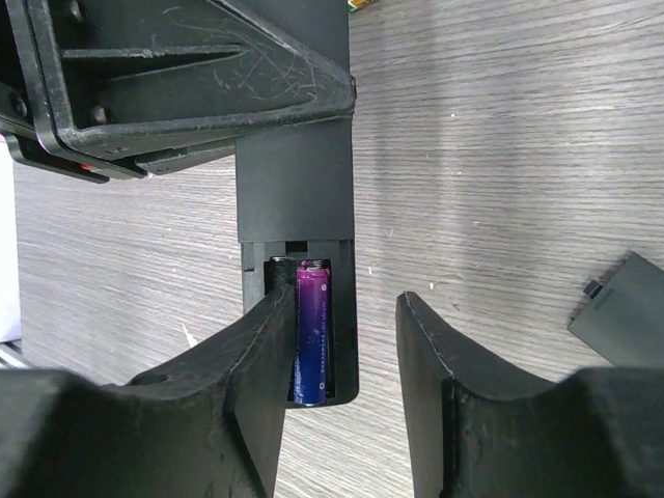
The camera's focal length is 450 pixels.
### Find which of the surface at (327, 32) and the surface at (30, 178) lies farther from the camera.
The surface at (30, 178).

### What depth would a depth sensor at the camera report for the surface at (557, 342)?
Approx. 178 millimeters.

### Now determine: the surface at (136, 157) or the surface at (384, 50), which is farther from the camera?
The surface at (384, 50).

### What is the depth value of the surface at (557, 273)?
Approx. 176 millimeters.

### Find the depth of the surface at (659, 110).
Approx. 151 millimeters.

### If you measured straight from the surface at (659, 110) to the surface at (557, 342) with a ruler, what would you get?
Approx. 94 millimeters.

